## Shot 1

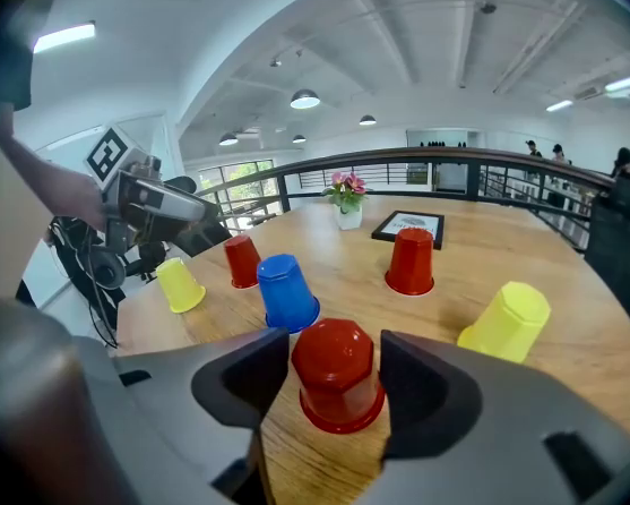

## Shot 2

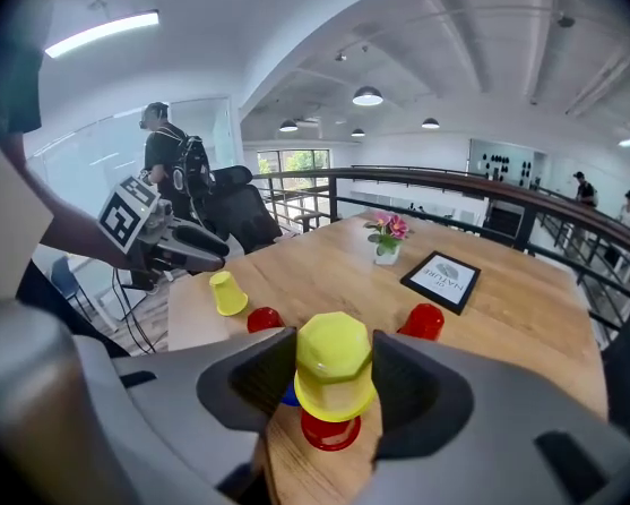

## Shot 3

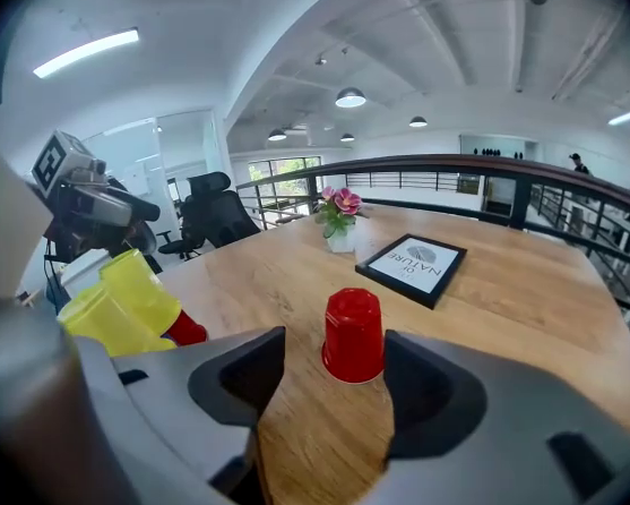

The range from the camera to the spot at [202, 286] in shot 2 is 45.1 cm.
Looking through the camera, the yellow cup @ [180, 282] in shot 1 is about 25.1 cm away.
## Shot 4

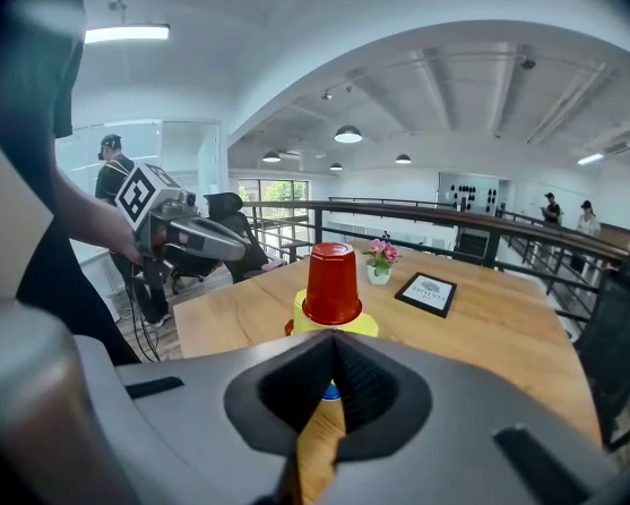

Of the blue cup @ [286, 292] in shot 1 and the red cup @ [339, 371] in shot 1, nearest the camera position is the red cup.
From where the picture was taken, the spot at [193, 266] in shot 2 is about 22.5 cm away.
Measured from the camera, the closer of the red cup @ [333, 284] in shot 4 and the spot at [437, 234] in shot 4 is the red cup @ [333, 284] in shot 4.
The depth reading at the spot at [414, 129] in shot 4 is 395.7 cm.
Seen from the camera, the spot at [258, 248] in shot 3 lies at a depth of 49.7 cm.
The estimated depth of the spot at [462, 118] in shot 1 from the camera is 304.9 cm.
